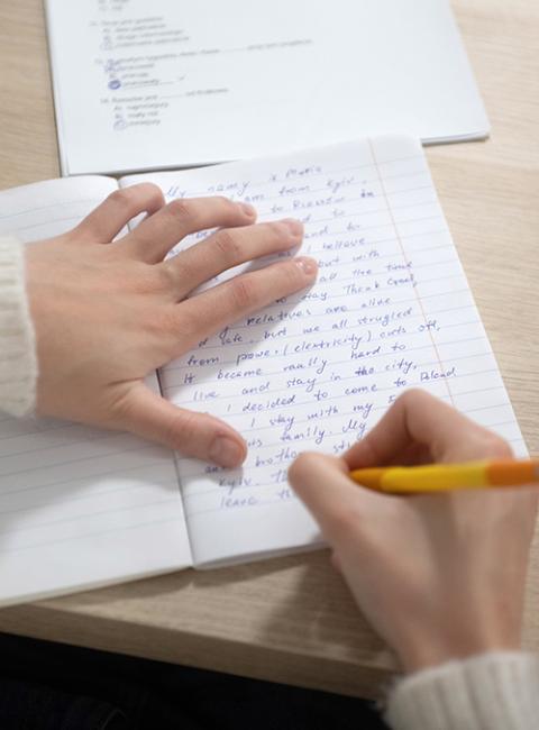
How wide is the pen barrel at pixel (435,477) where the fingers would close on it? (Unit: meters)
Approximately 0.010 m
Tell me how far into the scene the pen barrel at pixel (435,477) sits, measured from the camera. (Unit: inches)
Approximately 17.4 in
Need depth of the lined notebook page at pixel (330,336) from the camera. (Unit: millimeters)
Approximately 537 mm
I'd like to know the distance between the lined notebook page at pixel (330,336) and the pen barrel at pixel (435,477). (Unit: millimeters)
Approximately 115 mm
